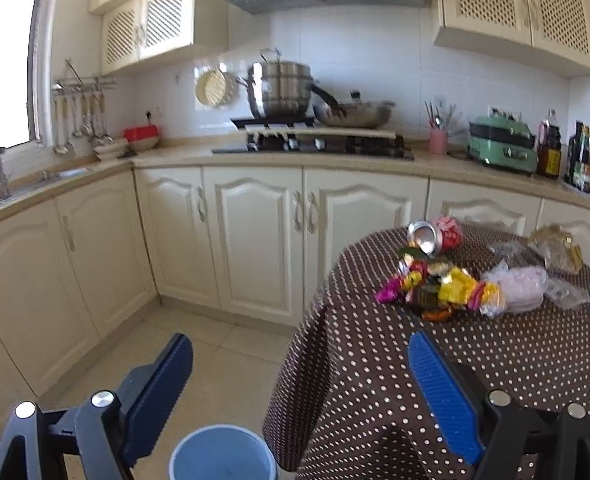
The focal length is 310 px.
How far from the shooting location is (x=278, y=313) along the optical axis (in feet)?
4.145

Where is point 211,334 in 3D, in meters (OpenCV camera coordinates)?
(-0.389, 0.436, 1.326)

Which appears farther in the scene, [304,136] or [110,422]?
[304,136]

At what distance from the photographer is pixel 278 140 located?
47.67 inches

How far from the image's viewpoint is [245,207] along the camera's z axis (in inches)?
43.91

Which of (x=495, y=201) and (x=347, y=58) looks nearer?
(x=495, y=201)

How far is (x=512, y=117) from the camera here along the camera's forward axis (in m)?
1.083

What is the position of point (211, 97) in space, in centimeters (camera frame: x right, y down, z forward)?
(-47.3, -80.7, 154.6)

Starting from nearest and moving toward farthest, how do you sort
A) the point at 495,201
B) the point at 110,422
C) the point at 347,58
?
the point at 110,422, the point at 495,201, the point at 347,58

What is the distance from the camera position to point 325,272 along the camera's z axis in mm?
1110

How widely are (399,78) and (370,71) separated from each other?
0.458 feet

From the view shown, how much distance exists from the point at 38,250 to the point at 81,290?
0.892ft

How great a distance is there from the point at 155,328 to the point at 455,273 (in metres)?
1.403

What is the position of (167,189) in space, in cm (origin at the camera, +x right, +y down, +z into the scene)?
(-54.1, -21.9, 120.7)

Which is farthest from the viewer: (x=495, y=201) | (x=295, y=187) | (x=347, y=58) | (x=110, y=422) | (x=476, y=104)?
(x=347, y=58)

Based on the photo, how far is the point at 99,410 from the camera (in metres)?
0.064

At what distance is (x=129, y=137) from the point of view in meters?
1.610

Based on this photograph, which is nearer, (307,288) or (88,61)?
(307,288)

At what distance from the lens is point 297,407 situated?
0.461m

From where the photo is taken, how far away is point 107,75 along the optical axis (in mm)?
1420

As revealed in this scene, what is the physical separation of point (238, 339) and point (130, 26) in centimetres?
180.4

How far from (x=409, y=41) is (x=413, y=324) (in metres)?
1.383

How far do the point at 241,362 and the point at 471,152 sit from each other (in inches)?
49.46
